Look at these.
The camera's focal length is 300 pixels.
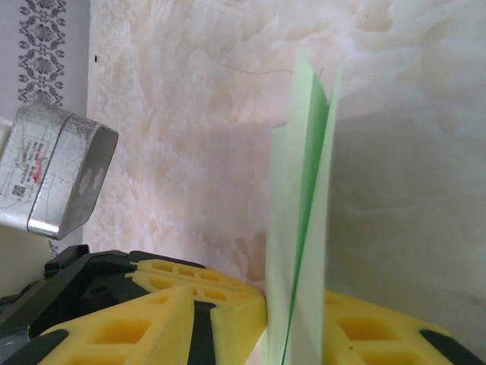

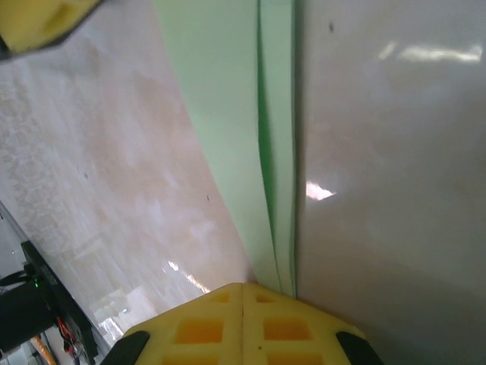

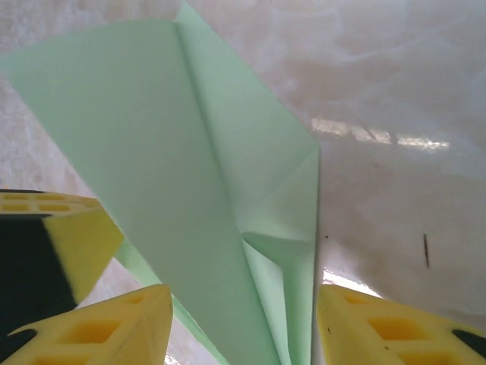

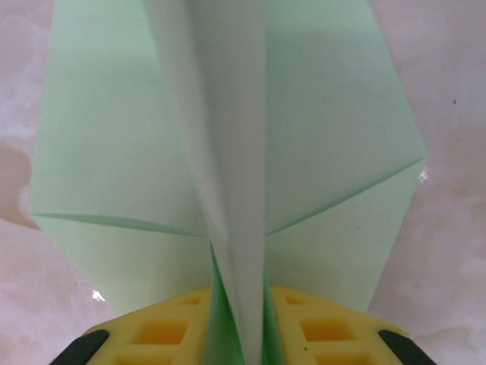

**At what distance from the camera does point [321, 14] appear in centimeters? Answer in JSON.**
{"answer_cm": 8.1}

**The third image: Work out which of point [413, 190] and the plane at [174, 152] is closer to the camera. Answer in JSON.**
{"answer": "point [413, 190]"}

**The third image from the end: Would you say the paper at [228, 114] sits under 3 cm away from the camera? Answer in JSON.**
{"answer": false}

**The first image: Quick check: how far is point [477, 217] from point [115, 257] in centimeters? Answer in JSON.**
{"answer_cm": 13.5}

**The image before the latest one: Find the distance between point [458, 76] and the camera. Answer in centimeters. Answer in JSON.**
{"answer_cm": 7.9}

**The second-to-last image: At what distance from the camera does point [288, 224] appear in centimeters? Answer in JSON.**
{"answer_cm": 11.8}

